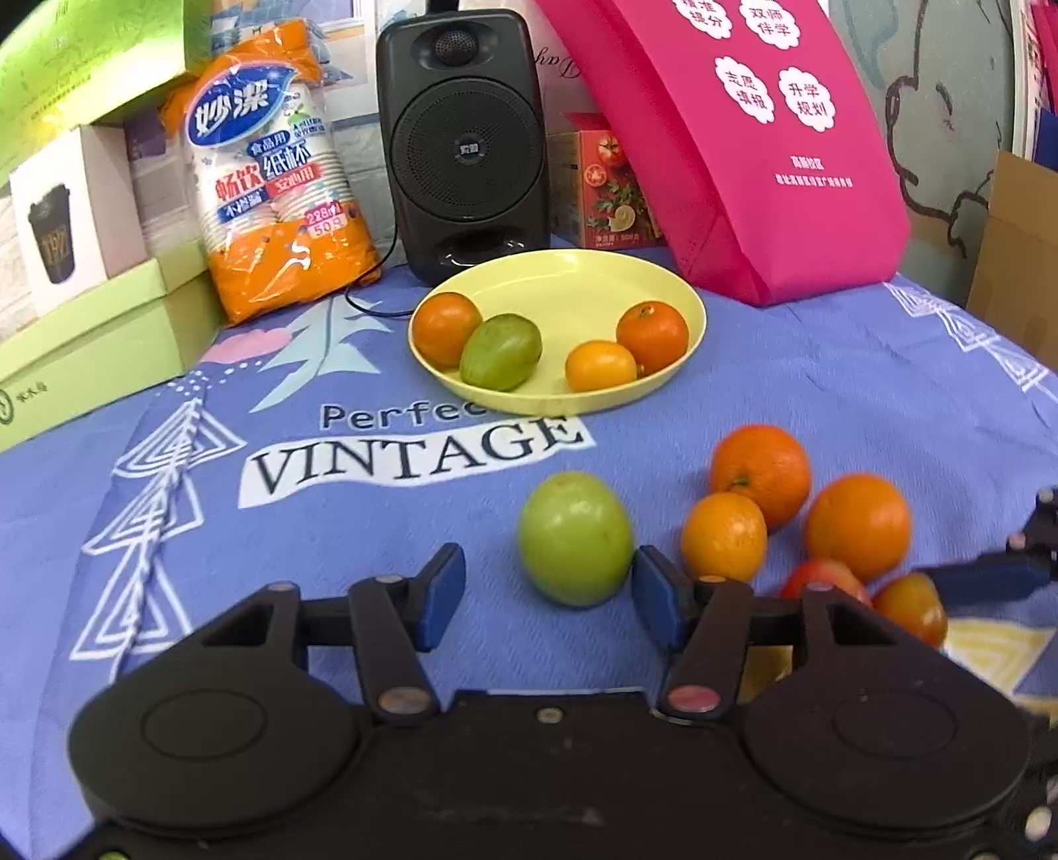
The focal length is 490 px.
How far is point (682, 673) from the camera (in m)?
0.067
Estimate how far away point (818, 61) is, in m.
0.335
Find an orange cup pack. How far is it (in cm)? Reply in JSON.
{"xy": [278, 172], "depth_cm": 31.9}
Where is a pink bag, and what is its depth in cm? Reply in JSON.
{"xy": [761, 133], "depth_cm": 32.0}
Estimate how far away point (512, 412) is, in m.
0.247
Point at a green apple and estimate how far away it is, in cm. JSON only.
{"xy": [574, 538], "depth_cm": 13.6}
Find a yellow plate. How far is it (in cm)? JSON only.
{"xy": [596, 278], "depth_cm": 35.5}
